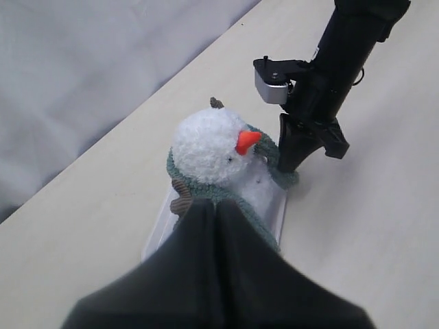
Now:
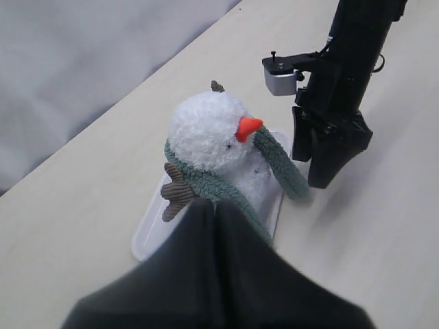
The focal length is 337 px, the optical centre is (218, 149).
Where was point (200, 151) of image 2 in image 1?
[203, 166]
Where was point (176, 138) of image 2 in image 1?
[180, 154]
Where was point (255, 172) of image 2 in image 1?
[257, 182]
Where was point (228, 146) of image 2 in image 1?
[229, 159]
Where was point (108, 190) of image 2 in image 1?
[116, 203]
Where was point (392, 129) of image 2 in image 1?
[392, 138]
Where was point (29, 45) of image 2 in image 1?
[40, 67]
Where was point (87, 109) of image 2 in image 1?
[96, 125]
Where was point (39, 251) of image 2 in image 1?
[52, 264]
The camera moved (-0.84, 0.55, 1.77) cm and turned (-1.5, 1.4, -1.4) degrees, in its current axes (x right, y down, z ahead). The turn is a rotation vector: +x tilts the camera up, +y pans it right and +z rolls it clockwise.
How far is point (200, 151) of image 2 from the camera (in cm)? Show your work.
In image 1: (203, 166)
Lens distortion: small
Without the rotation = (203, 166) rotated by (1.5, -1.4, 1.4) degrees = (194, 157)
Shift in x = 194 − 200 = -6 px, too small to triangulate
Estimated depth ≈ 37.6 cm
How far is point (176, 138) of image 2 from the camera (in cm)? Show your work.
In image 1: (180, 154)
Lens distortion: small
Without the rotation = (180, 154) rotated by (1.5, -1.4, 1.4) degrees = (172, 144)
Shift in y = 144 − 138 = 6 px, too small to triangulate
Estimated depth ≈ 38.5 cm
